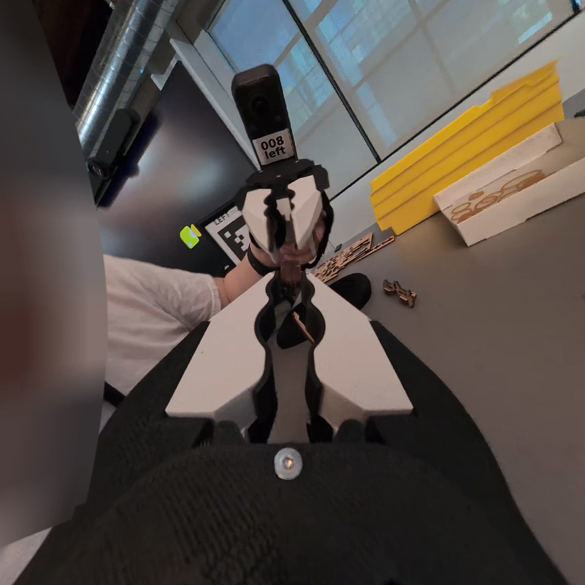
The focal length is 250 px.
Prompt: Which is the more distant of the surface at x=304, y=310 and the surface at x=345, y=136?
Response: The surface at x=345, y=136.

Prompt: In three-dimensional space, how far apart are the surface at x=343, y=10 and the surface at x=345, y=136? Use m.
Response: 0.94 m.

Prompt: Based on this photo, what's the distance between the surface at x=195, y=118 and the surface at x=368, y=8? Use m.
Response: 1.99 m.

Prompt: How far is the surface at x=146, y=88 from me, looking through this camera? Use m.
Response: 2.52 m.

